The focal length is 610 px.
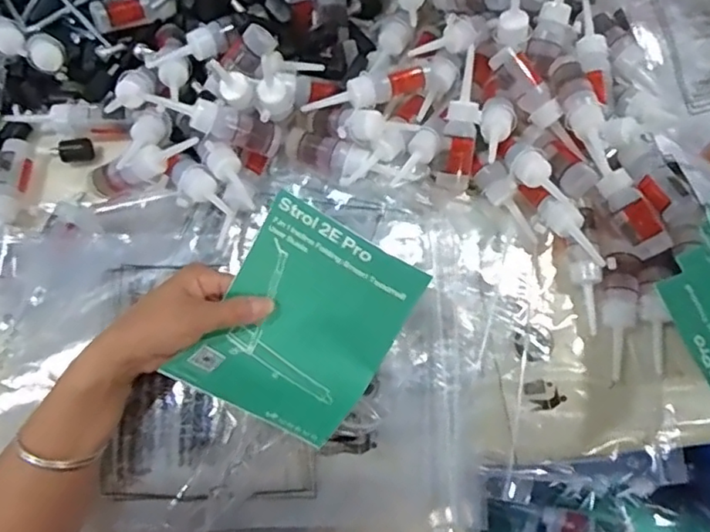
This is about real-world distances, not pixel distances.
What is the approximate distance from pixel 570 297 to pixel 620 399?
0.086 meters

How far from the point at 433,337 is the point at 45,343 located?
313 mm

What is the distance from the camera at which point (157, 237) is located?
499 mm

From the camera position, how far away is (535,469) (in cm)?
46.2

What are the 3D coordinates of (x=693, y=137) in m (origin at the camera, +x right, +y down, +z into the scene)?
(0.273, -0.104, 0.489)

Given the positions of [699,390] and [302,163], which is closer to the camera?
[699,390]

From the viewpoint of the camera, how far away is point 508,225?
495 millimetres

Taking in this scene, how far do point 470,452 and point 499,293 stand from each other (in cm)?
12.6

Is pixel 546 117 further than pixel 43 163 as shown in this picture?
No

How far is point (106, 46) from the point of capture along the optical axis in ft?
1.752

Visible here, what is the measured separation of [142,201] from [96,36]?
0.171m

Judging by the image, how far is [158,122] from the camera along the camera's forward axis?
0.496m

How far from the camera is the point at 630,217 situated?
457 mm

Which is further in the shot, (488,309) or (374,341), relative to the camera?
(488,309)

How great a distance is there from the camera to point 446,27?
0.500 meters

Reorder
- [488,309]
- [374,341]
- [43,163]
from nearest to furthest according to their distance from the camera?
[374,341] → [488,309] → [43,163]

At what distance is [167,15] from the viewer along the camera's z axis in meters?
0.543

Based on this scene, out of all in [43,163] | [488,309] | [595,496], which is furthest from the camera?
[595,496]

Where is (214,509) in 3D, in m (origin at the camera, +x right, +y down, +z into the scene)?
(-0.103, 0.178, 0.443)

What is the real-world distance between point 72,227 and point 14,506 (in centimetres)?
21.1

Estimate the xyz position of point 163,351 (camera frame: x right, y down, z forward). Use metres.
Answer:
(-0.139, 0.062, 0.437)

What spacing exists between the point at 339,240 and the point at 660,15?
1.079 ft

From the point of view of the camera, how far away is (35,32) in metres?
0.524
